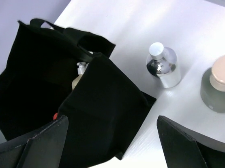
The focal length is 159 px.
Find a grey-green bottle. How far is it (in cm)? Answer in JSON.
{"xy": [219, 97], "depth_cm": 29.0}
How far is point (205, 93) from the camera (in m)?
0.33
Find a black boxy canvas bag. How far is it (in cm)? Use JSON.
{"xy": [104, 101], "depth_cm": 27.1}
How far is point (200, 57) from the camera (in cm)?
43.5
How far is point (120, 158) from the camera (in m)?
0.47
